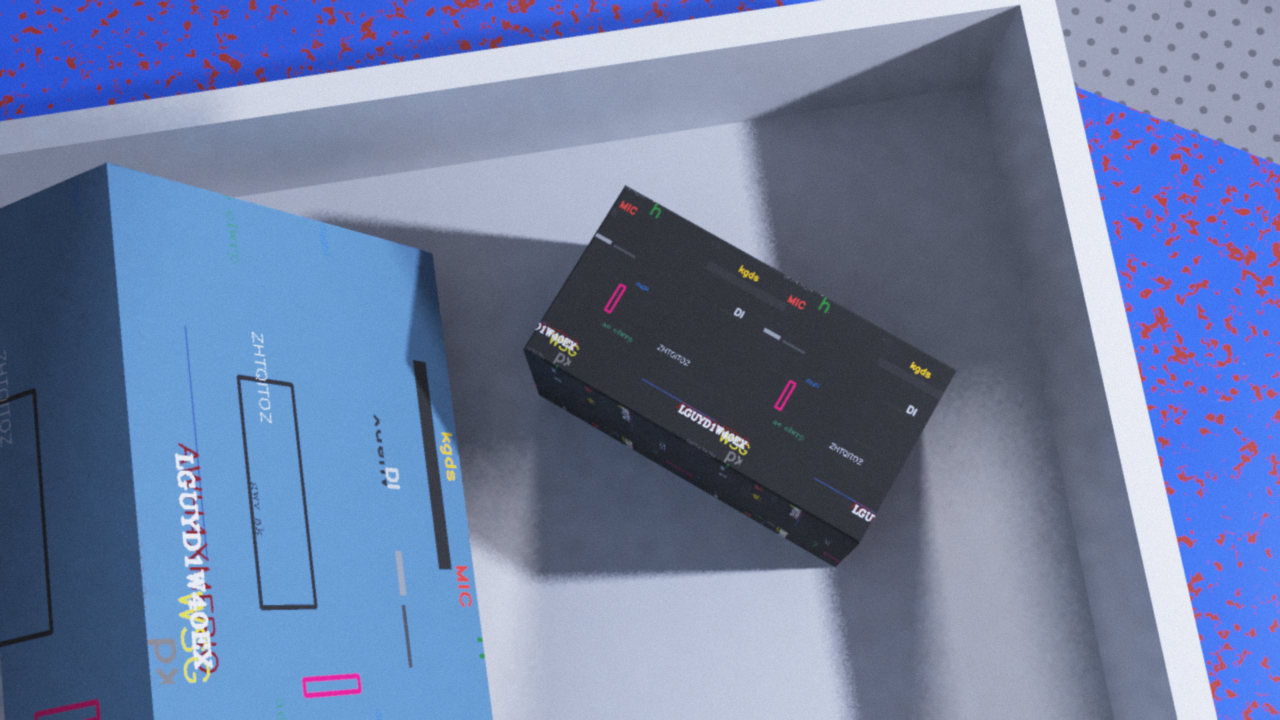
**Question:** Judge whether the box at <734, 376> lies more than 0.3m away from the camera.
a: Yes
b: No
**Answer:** a

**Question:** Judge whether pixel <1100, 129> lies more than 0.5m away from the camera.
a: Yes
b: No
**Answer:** a

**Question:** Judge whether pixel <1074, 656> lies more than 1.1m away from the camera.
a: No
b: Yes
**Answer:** a

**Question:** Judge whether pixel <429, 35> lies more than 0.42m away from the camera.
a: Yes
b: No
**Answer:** a

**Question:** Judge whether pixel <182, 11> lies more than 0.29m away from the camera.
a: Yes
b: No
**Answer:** a

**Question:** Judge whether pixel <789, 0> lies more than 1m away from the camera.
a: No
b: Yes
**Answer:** a

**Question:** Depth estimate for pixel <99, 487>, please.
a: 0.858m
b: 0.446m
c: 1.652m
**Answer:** b

